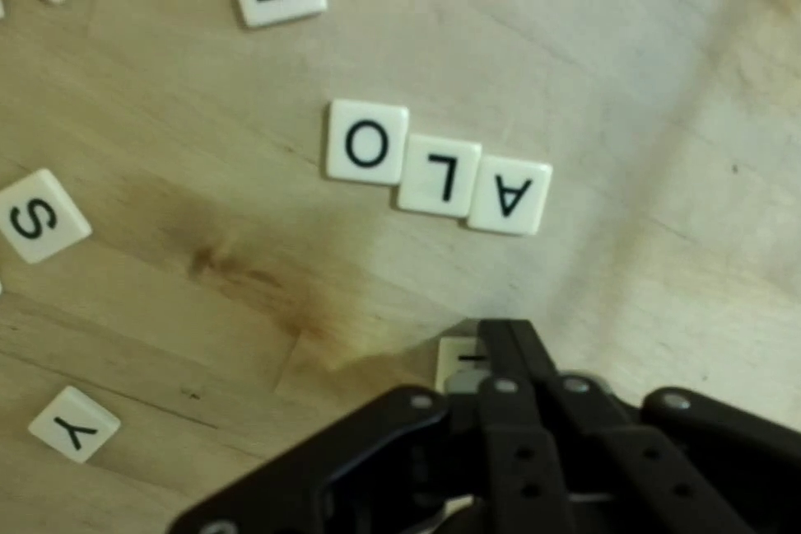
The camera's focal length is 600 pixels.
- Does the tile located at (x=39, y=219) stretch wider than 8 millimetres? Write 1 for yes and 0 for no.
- 1
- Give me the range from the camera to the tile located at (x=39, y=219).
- 5.9 inches
